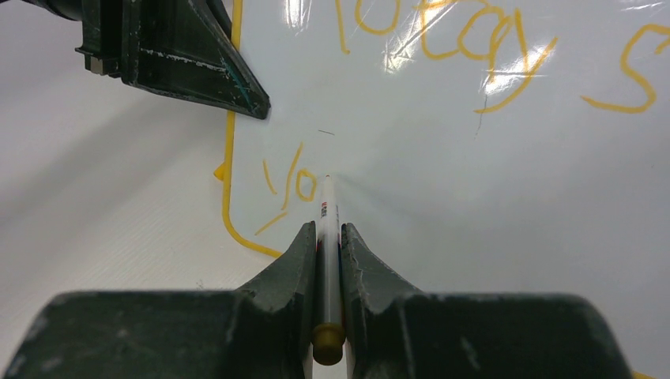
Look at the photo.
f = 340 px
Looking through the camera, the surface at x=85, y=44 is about 7 in away.
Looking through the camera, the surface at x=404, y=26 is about 7 in away.
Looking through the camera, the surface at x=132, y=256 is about 11 in away.
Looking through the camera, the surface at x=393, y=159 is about 8 in away.
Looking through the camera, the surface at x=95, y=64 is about 7 in away.
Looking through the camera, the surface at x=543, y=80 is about 7 in away.
